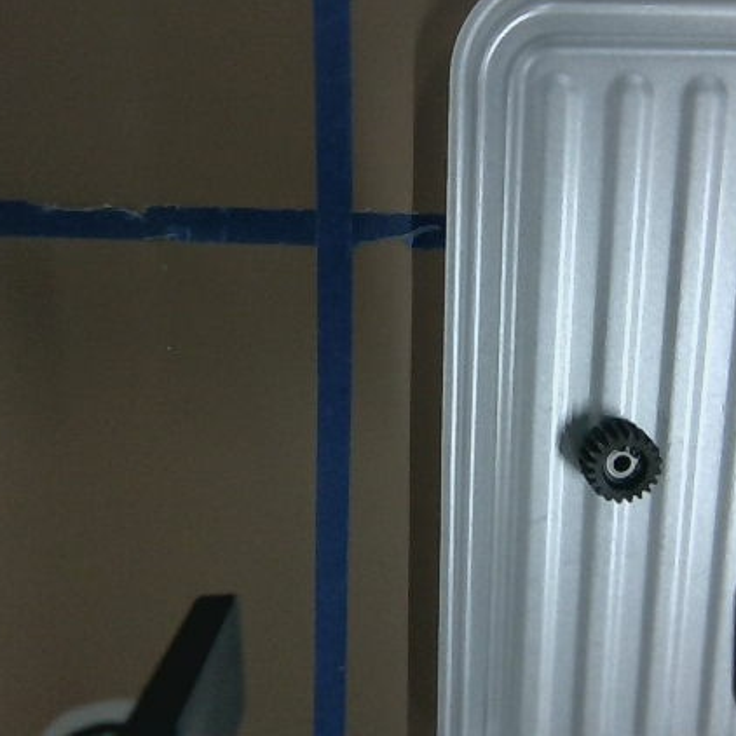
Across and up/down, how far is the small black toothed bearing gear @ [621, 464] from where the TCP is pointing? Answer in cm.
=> 4.5 centimetres right; 0.7 centimetres up
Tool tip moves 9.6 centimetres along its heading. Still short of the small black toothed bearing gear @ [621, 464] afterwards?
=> no
